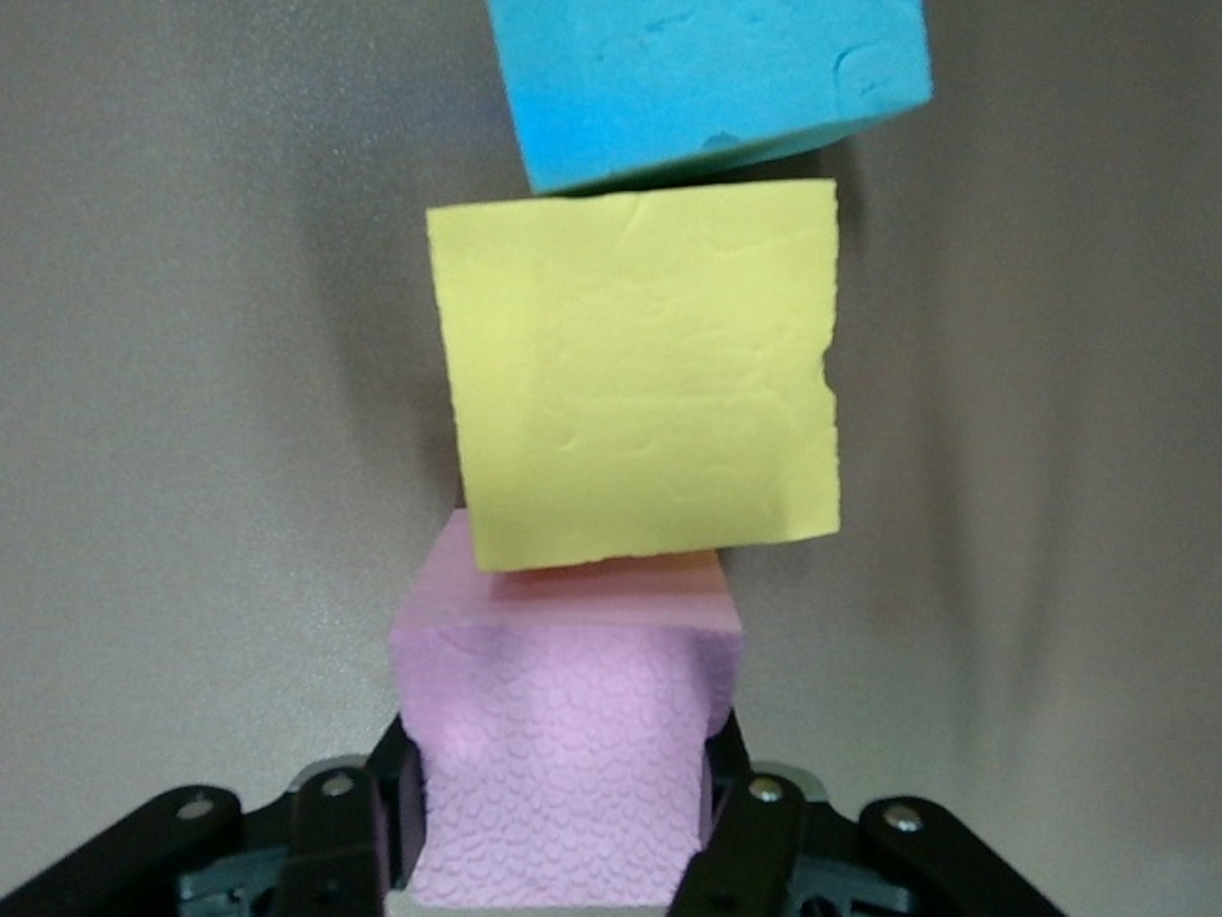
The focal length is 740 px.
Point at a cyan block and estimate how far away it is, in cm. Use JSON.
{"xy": [707, 79], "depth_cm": 10.8}
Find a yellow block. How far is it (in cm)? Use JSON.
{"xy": [640, 375], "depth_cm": 11.8}
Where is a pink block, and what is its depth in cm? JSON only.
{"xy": [564, 725], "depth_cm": 12.7}
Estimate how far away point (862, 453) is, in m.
0.189
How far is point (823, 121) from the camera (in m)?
0.111
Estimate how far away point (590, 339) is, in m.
0.116
